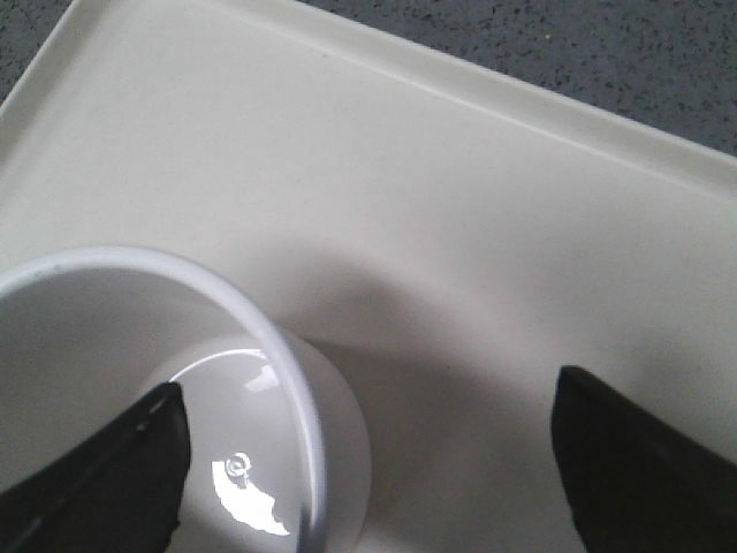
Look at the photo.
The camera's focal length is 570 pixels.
(1) The surface at (217, 100) — depth?
Solution: The depth is 0.225 meters.
(2) Let me check the distance from the surface at (217, 100) to the surface at (692, 154).
Solution: Close to 0.171 meters.
(3) What's the distance to the surface at (587, 100) from the camera position?
Solution: Somewhere near 0.202 meters.
(4) I'd like to know how much farther the surface at (530, 130) is than the surface at (576, 433) from where the camera is.
Solution: By about 0.095 meters.
